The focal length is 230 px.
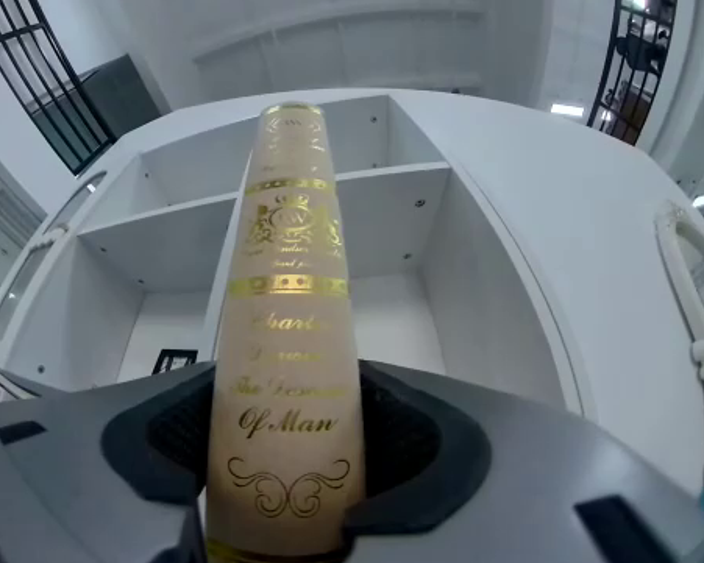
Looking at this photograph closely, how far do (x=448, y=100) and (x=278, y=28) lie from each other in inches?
130.55

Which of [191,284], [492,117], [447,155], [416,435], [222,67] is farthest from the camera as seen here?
[222,67]

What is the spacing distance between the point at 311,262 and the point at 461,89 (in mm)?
4999

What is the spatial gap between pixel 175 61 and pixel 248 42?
119.8cm

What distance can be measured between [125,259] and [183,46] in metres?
4.276

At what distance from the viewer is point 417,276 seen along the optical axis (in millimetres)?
475

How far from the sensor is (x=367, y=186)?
0.291 m

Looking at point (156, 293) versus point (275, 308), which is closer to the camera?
point (275, 308)

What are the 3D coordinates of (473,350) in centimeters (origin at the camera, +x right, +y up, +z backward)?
(15.6, -8.8, -29.8)

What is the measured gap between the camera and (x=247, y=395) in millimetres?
63

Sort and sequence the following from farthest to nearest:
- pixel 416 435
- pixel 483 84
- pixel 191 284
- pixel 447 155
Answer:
pixel 483 84
pixel 191 284
pixel 447 155
pixel 416 435

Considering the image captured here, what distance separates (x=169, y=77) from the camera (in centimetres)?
192.2

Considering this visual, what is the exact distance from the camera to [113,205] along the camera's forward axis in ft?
1.150

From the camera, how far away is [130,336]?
0.404 meters

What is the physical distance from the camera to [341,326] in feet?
0.269

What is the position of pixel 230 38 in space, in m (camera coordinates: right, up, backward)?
(-1.599, 3.623, -2.058)

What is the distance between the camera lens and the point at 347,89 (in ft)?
3.980

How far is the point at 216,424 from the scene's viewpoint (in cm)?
6.3

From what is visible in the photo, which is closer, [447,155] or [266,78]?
[447,155]

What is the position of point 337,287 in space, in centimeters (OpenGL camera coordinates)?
(-0.5, -0.2, -8.6)

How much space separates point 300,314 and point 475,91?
513.0 centimetres

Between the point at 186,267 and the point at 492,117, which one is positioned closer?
the point at 186,267
